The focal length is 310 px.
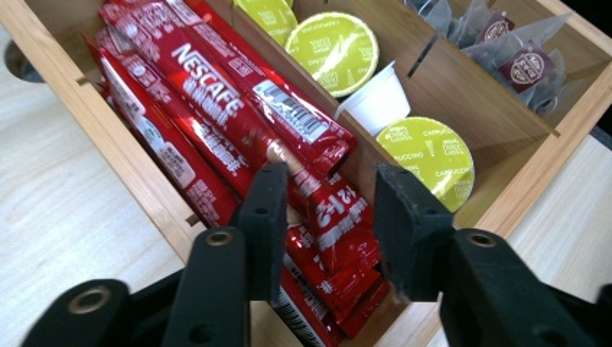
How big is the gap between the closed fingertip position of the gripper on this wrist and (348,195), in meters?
0.006

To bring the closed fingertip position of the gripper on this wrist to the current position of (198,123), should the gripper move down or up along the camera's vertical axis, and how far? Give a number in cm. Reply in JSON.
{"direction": "up", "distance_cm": 2.6}

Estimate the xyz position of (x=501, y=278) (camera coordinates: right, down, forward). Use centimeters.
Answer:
(3.5, 1.8, 5.4)

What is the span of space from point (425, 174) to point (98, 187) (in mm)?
179

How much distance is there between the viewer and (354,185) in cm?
15.0

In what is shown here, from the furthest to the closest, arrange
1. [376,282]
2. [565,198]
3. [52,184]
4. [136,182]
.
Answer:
[565,198]
[52,184]
[376,282]
[136,182]

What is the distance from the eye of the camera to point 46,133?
185 mm

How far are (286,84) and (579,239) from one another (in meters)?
0.22

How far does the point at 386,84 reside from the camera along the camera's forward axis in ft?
0.53

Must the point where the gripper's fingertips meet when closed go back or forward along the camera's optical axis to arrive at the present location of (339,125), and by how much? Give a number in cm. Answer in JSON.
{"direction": "forward", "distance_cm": 1.9}

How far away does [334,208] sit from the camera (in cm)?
10.5

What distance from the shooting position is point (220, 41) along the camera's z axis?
140 mm

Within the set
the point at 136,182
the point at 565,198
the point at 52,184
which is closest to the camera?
the point at 136,182

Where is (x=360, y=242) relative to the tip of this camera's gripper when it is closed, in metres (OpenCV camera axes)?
(0.008, 0.017, -0.006)

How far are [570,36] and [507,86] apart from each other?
4.6 cm

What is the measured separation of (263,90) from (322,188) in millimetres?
52

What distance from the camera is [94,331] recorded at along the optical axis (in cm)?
4.6

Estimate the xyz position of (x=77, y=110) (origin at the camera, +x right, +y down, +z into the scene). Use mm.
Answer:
(-83, -23, 114)

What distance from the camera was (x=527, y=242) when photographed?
0.20 metres

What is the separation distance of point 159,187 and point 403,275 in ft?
0.27

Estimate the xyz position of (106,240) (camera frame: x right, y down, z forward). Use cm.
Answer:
(-10.7, 3.7, 16.8)

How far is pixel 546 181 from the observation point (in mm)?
128

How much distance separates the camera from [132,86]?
0.12 metres

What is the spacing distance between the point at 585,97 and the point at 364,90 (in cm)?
10.4

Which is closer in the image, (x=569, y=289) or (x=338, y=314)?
(x=338, y=314)

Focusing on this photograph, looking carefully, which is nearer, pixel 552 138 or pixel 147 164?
pixel 147 164

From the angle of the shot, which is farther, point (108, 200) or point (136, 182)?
point (108, 200)
